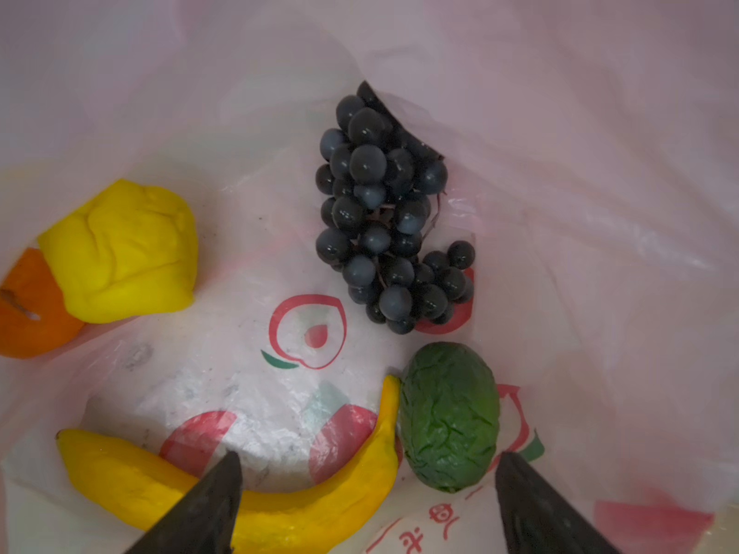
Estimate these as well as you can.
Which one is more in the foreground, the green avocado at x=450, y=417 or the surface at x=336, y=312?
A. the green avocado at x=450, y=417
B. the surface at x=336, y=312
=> A. the green avocado at x=450, y=417
